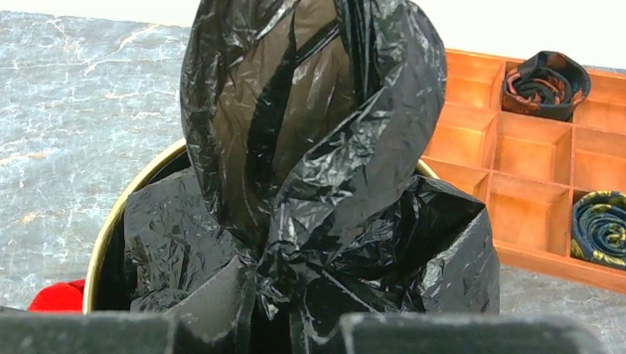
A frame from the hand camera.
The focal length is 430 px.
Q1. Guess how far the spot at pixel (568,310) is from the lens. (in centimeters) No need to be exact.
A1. 47 centimeters.

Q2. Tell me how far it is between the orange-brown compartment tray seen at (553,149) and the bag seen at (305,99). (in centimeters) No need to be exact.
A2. Best guess: 54 centimeters.

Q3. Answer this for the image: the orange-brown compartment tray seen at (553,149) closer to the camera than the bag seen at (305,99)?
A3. no

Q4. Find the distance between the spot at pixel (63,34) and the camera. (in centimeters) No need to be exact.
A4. Looks like 70 centimeters.

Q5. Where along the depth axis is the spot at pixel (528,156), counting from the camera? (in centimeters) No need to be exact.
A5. Around 56 centimeters.

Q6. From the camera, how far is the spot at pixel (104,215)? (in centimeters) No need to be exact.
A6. Estimated at 54 centimeters.

